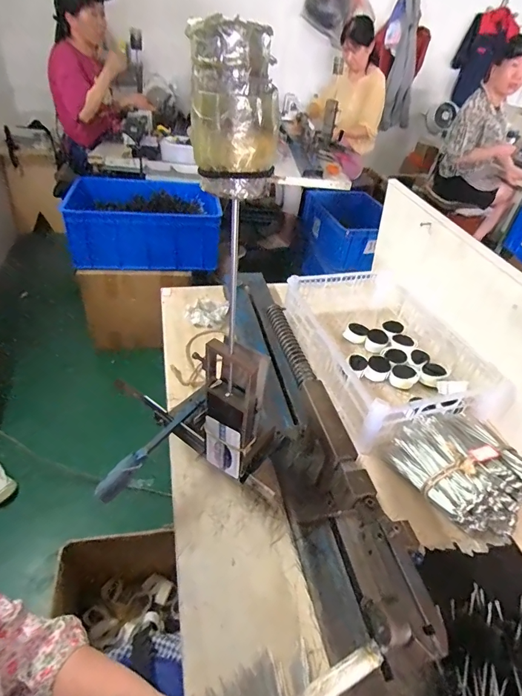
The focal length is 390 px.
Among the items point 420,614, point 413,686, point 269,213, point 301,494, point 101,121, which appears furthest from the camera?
point 269,213

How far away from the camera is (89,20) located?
1.36m

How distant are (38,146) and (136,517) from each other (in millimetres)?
2032

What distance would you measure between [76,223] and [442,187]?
217.8cm

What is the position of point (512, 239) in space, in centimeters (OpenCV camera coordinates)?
(144.9, -62.2, 222.8)

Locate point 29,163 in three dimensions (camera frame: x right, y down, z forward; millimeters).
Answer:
(-1275, -1018, 2136)

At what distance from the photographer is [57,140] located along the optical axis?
6.934 feet

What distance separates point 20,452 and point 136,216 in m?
0.98

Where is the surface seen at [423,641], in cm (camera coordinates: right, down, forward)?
(13.7, 24.8, 32.6)

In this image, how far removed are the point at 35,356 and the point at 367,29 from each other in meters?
2.16

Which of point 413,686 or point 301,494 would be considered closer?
point 413,686

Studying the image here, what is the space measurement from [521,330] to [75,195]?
62.66 inches

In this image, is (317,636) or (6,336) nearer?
(317,636)

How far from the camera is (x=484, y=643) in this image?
42.3 centimetres

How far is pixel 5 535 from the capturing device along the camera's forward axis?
3.935 feet

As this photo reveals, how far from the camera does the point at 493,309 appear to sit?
67.6 centimetres

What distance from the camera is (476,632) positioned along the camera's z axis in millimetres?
424

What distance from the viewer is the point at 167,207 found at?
1590 mm

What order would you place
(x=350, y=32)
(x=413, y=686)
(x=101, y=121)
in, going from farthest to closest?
(x=350, y=32)
(x=101, y=121)
(x=413, y=686)

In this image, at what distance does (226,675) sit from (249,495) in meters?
0.21

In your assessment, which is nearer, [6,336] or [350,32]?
[6,336]

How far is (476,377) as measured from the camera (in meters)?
0.73

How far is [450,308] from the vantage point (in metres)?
0.78
